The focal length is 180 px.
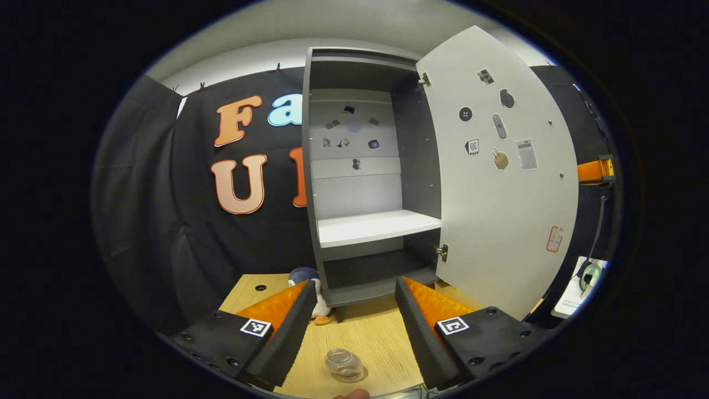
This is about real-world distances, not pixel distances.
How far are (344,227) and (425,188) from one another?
0.30 meters

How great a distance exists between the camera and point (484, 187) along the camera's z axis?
31.6 cm

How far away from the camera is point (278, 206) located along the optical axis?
796 mm

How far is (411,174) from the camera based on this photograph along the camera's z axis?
650 millimetres

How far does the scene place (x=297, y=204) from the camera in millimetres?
814

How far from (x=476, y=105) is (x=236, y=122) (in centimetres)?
102.7

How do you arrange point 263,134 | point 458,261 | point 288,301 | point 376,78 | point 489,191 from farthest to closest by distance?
1. point 263,134
2. point 376,78
3. point 458,261
4. point 489,191
5. point 288,301

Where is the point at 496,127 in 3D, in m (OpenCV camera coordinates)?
(0.284, -0.173, 0.249)

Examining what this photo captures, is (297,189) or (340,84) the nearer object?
(340,84)

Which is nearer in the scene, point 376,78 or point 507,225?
point 507,225

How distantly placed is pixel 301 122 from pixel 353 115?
0.30 metres

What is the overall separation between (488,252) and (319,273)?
0.40 meters

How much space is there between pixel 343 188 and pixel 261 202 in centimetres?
42.1

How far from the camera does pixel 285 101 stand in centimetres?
75.5

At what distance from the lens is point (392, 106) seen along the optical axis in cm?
69.0

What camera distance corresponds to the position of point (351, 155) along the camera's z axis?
0.69m

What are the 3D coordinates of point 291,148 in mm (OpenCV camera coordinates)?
(-321, -297, 786)

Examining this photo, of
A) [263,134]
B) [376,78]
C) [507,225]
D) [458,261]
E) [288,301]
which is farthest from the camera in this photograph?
[263,134]

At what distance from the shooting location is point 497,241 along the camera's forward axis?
0.934ft

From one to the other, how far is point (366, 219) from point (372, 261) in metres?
0.20

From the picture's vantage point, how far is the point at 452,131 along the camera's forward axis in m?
0.38

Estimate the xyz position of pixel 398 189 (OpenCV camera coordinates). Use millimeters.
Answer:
(173, -61, 746)

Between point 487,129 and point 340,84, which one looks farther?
point 340,84
